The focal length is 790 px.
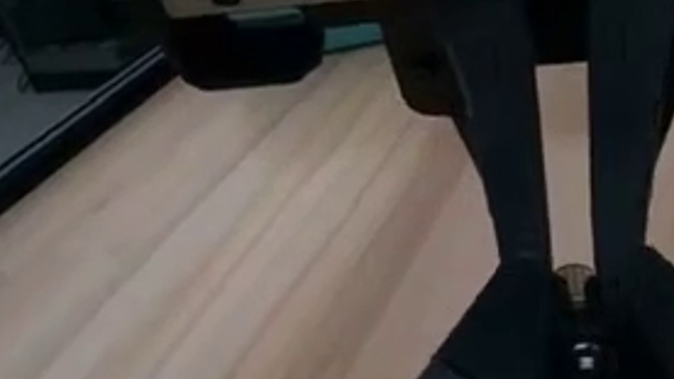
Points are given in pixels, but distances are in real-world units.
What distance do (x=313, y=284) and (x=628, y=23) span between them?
26.2 cm

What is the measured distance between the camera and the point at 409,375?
0.306m

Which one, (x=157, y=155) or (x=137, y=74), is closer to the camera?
(x=157, y=155)

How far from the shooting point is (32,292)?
1.411 feet

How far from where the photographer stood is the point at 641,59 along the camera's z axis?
12.2cm

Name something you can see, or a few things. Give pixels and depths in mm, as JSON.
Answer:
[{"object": "small black battery", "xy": [577, 367], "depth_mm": 90}]

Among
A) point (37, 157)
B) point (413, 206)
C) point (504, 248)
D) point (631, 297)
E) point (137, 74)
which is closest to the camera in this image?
point (631, 297)

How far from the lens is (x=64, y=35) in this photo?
294.0cm

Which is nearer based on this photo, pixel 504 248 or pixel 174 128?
pixel 504 248

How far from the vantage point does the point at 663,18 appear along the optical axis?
12.3cm

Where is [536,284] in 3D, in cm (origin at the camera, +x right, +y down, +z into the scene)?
(2.4, 1.1, 9.2)

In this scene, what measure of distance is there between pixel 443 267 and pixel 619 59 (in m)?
0.237

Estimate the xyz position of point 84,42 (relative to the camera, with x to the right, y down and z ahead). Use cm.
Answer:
(-85.7, -51.3, 291.8)

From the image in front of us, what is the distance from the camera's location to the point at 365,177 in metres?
0.435

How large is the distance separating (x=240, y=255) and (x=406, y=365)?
124mm

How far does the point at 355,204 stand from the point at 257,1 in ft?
0.815

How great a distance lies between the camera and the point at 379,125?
478mm

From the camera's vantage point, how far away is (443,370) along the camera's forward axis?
0.072 metres
